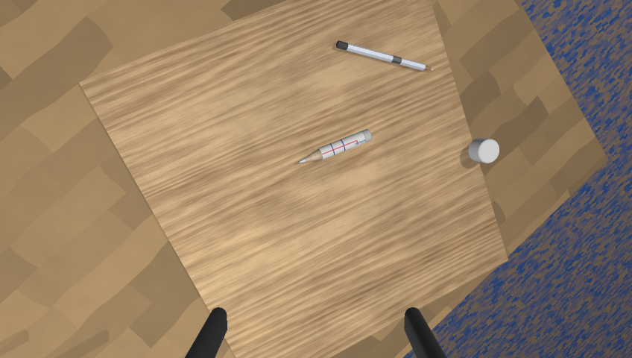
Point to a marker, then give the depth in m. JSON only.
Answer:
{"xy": [339, 146], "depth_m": 0.398}

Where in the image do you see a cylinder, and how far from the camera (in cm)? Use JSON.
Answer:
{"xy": [484, 150], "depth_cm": 43.2}

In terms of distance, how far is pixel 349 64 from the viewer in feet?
1.31

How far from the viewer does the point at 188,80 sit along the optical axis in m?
0.37

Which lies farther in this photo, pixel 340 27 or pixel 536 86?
pixel 536 86

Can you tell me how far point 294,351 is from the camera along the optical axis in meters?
0.45

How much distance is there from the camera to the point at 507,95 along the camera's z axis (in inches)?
17.86

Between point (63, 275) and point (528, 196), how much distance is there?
22.75 inches

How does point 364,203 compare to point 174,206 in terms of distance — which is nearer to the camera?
point 174,206

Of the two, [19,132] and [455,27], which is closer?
[19,132]

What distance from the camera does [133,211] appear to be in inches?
14.89

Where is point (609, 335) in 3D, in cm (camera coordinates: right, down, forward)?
(134.3, 71.9, 161.7)

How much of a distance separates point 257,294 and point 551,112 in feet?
1.48

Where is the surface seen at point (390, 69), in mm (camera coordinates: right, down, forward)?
(86, -127, 411)

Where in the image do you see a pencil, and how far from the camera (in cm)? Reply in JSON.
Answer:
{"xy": [381, 56], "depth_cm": 39.9}

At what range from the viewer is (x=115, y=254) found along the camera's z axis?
38.2 centimetres

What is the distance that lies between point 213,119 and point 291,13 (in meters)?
0.14

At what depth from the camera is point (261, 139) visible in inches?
15.44

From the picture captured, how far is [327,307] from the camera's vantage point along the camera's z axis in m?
0.45

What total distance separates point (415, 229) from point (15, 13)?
478 mm
